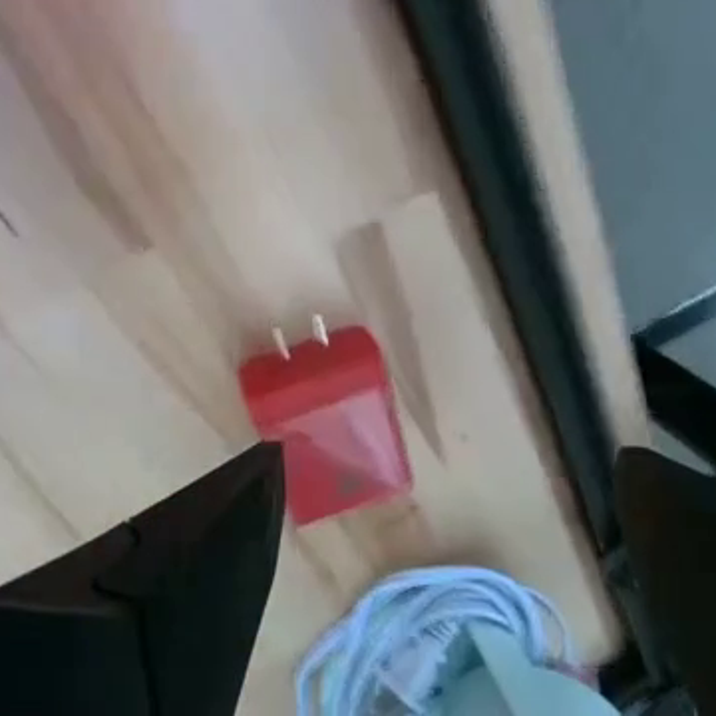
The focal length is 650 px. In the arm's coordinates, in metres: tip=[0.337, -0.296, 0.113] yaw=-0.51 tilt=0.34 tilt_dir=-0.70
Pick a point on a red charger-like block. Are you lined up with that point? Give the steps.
Red charger-like block: pixel (319, 390)
Going straight down, the gripper lands at: (304, 277)
Gap right in the picture ≈ -0.002 m
Gap up in the picture ≈ -0.029 m
Picture right, in the arm's axes = (cos(yaw), sin(yaw)) = (cos(-0.51), sin(-0.51)) = (0.873, -0.488)
Picture up, in the arm's axes = (-sin(yaw), cos(yaw)) = (0.488, 0.873)
Move = gap right × picture right + gap up × picture up = -0.002 × (0.873, -0.488) + (-0.029) × (0.488, 0.873) = (-0.016, -0.024) m
Target = tip + move = (0.337, -0.296) + (-0.016, -0.024) = (0.321, -0.320) m
Length of the move = √((-0.016)² + (-0.024)²) = 0.029 m
Lined up (within 0.02 m)? 0.029 ≥ 0.02, so no
